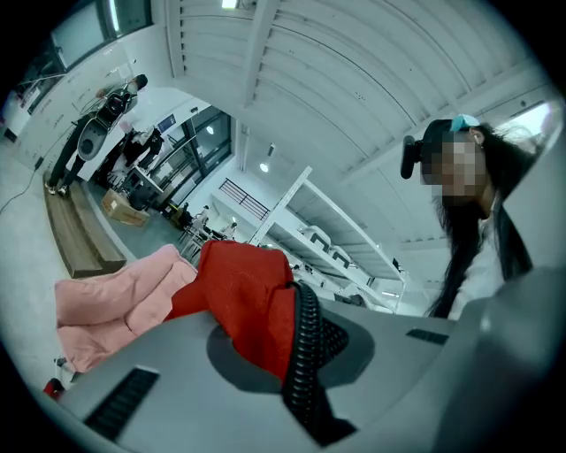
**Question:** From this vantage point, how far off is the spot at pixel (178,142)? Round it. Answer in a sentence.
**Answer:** That's 3.1 meters.

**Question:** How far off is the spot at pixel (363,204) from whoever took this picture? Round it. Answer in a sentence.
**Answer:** The spot at pixel (363,204) sits about 2.1 meters away.

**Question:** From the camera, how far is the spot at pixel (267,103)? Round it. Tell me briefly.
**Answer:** Around 1.5 meters.

